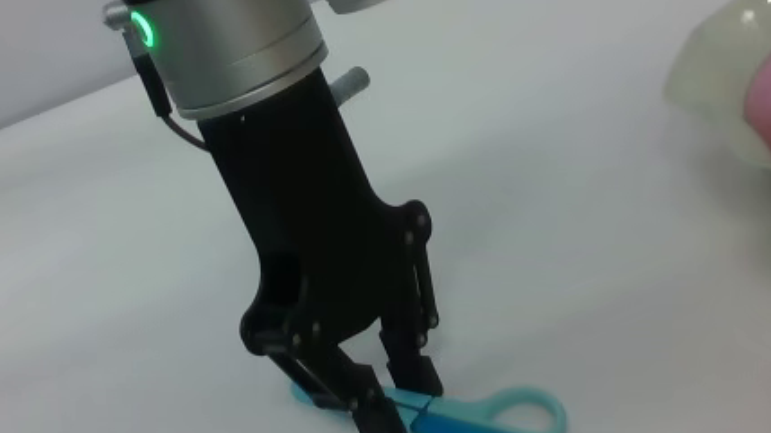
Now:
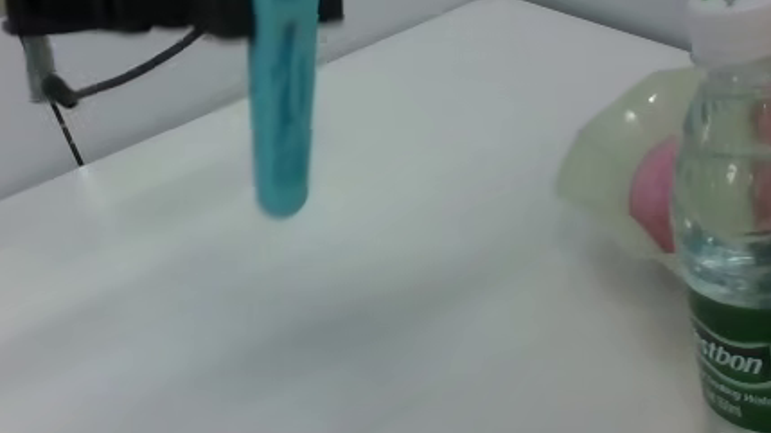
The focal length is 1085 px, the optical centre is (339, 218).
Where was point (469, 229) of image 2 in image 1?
[567, 134]
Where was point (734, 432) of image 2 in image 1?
out of view
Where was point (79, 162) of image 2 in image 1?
hidden
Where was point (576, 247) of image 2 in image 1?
[681, 155]
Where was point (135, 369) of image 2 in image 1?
[221, 267]
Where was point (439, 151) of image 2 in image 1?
[536, 53]
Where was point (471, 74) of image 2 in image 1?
out of view
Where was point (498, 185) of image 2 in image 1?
[599, 90]
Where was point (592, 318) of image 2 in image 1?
[697, 231]
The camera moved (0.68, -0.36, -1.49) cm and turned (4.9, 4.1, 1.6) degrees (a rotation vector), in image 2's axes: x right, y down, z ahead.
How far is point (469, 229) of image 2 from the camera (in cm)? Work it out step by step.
Same point in image 1: (567, 134)
Lens distortion: small
With the camera's turn undone = (567, 134) rotated by (-4.9, -4.1, -1.6) degrees = (485, 222)
Disparity in x = 485 − 469 = 16 px
Pixels from centre = 485 − 339 = 146 px
Depth = (focal length × move right − pixels from centre × move ahead) / disparity = (1085 × 0.68 − 146 × (-1.49)) / 16 = (737.8 − (-217.54)) / 16 = 955.34 / 16 = 59.7 cm
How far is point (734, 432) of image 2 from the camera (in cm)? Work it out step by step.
Same point in image 1: out of view, so can't triangulate
Depth by eye ≈ 38.5 cm
